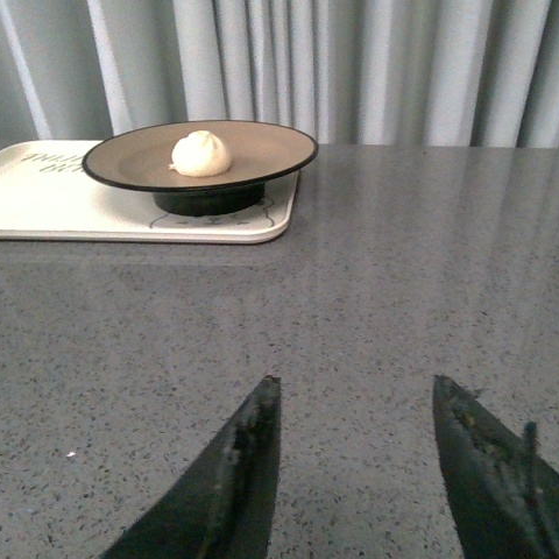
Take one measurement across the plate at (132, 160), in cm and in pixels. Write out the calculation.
Real size ≈ 22.4 cm
Edge pixels: (83, 163), (316, 150)
Size in pixels = √((316 − 83)² + (163 − 150)²) = 233 px
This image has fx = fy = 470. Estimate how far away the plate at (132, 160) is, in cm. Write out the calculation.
Depth = focal length × real size / size in pixels = 470 × 22.4 / 233 = 45.2 cm
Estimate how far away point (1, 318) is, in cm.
30.8
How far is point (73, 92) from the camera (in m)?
0.664
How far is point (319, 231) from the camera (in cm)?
42.6
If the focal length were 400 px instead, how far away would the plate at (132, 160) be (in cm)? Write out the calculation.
Depth = focal length × real size / size in pixels = 400 × 22.4 / 233 = 38.5 cm
